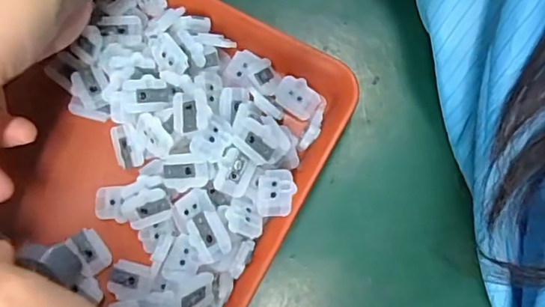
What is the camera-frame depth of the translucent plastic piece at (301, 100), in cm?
25.7
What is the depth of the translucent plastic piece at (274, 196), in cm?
23.4
